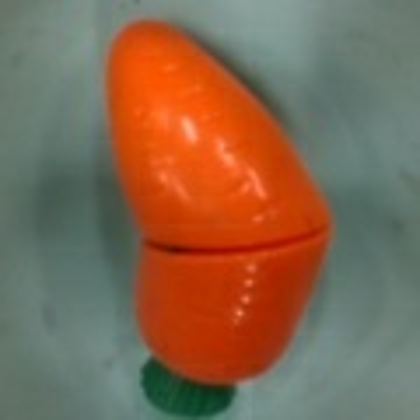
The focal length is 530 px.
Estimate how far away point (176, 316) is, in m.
0.095
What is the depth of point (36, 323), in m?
0.118
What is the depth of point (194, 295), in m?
0.092
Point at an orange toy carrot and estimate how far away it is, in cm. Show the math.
Position in the image: (232, 222)
Edge pixels: (203, 53), (247, 375)
Apparent span = sqrt((247 - 203)^2 + (375 - 53)^2) = 325 px
Actual span: about 5.9 cm
Distance from the camera = focal length * actual span / apparent span = 530 * 5.9 / 325 = 9.6 cm
